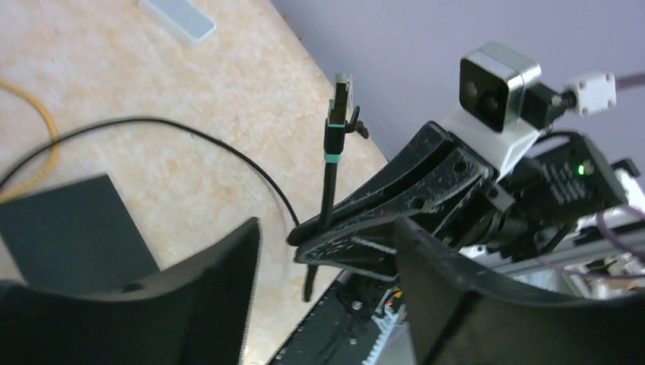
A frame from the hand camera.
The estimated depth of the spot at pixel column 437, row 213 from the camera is 0.203 metres.
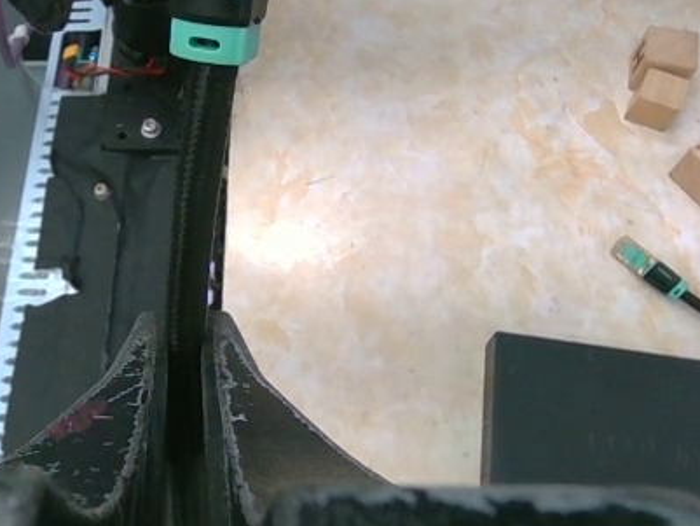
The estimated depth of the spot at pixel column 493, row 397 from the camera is 0.413 metres.
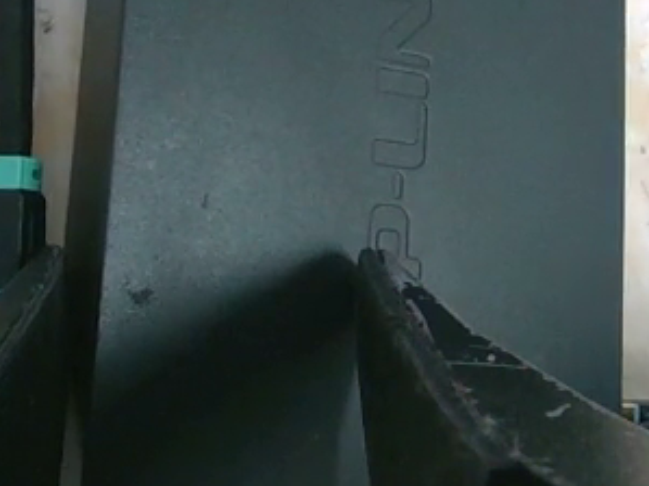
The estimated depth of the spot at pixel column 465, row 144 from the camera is 0.159 metres.
